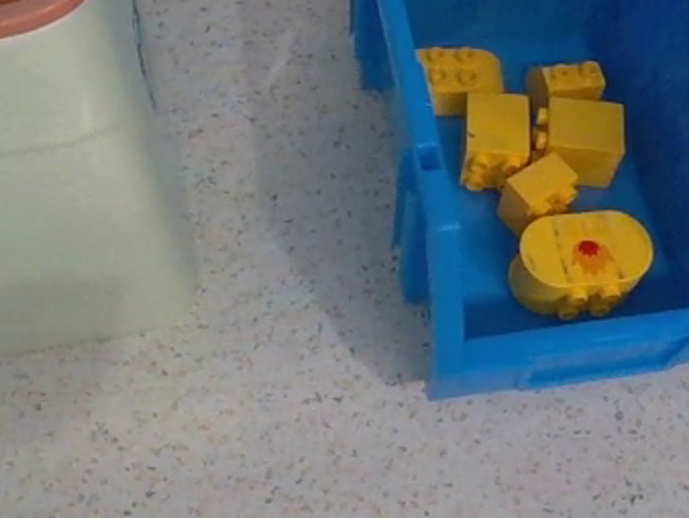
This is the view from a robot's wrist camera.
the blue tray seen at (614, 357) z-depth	33.6 cm
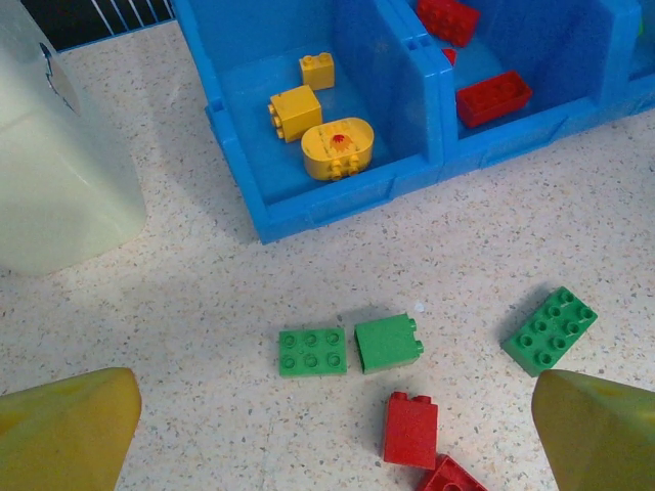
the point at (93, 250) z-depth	33.5 cm
